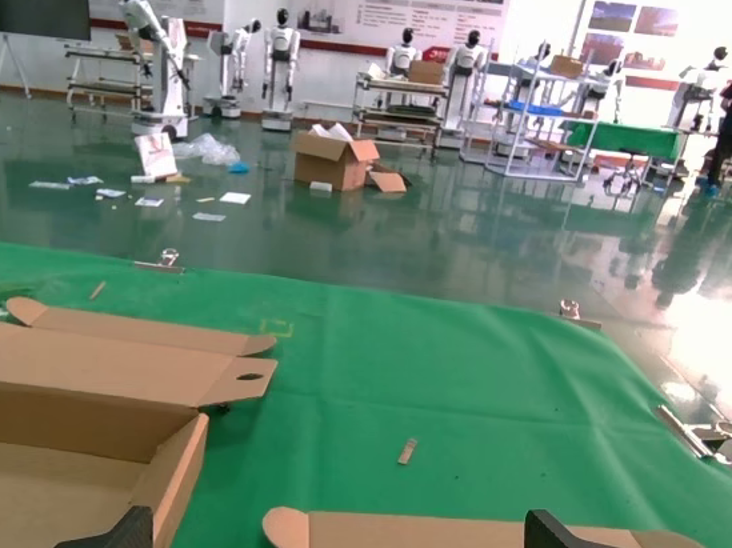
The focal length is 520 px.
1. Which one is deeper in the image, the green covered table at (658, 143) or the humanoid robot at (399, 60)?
the humanoid robot
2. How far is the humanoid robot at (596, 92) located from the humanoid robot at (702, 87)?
84.6cm
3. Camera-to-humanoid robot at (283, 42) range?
563.5cm
